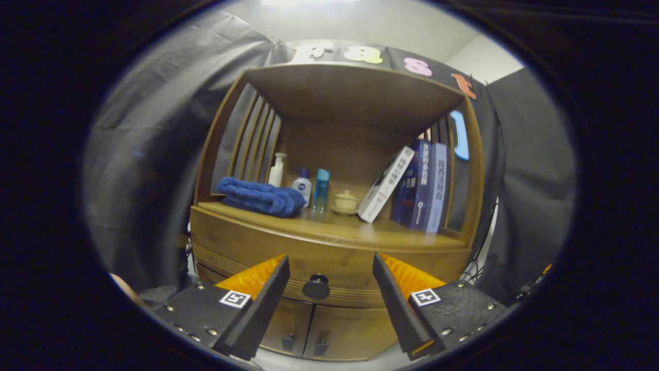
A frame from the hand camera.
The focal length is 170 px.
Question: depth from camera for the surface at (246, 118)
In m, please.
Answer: The depth is 0.364 m.

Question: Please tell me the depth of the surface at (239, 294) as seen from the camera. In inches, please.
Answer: Its depth is about 2.6 in.

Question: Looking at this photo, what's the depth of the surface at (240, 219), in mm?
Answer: 252 mm from the camera.

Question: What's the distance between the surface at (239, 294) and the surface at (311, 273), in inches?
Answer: Roughly 7.1 in.

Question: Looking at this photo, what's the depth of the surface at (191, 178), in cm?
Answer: It's roughly 55.6 cm from the lens.

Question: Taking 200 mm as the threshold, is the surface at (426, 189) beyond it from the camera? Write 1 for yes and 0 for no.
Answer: 1

